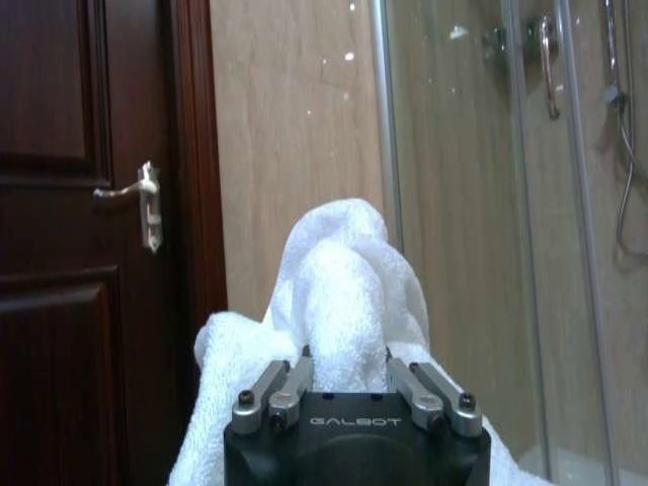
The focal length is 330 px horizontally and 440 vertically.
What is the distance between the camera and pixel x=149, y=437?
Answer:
71.5 centimeters, roughly.
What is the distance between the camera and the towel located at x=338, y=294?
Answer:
19.7 centimeters, roughly.
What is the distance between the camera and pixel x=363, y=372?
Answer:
17.6 centimeters, roughly.
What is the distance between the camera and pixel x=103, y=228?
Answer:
68.9 centimeters, roughly.
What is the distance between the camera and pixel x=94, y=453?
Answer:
66.3 centimeters, roughly.
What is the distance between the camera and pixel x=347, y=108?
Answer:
94.5 centimeters, roughly.
